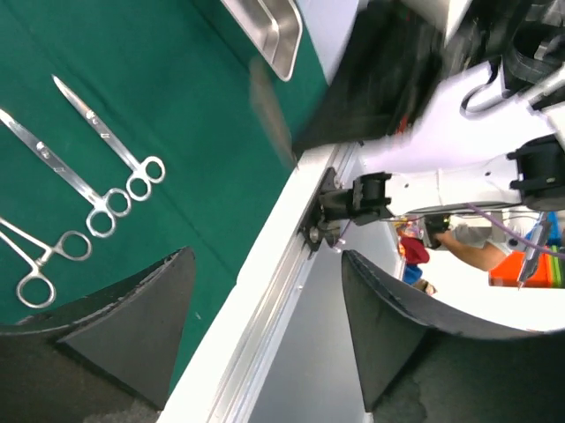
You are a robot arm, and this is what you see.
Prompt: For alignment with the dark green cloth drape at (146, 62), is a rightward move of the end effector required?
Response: no

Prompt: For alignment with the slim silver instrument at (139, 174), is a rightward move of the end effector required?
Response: no

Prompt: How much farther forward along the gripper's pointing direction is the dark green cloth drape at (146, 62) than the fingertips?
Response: about 289 mm

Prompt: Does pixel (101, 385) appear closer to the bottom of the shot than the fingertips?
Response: yes

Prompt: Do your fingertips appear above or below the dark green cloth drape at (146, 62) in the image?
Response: below

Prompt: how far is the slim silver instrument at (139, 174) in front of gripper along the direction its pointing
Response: about 181 mm

